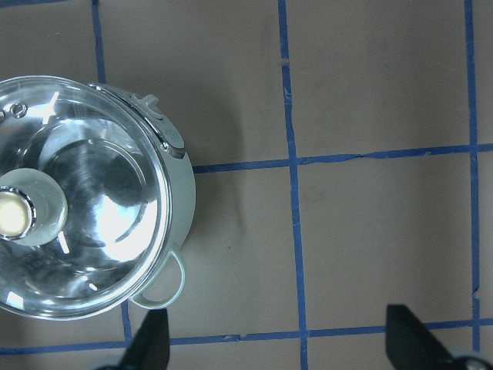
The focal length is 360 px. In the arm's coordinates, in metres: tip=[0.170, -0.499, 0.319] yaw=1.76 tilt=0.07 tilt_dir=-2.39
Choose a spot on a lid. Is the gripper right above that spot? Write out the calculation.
Lid: at (65, 130)
Spot straight below the gripper: (267, 220)
Gap right in the picture ≈ -0.222 m
Gap up in the picture ≈ 0.115 m
Picture right, in the arm's axes = (cos(yaw), sin(yaw)) = (cos(1.76), sin(1.76)) = (-0.188, 0.982)
Picture up, in the arm's axes = (-sin(yaw), cos(yaw)) = (-0.982, -0.188)
Move = gap right × picture right + gap up × picture up = -0.222 × (-0.188, 0.982) + 0.115 × (-0.982, -0.188) = (-0.071, -0.240) m
New position = tip + move = (0.170, -0.499) + (-0.071, -0.240) = (0.099, -0.739) m
Length of the move = √((-0.071)² + (-0.240)²) = 0.250 m
Lined up (within 0.02 m)? 0.250 ≥ 0.02, so no
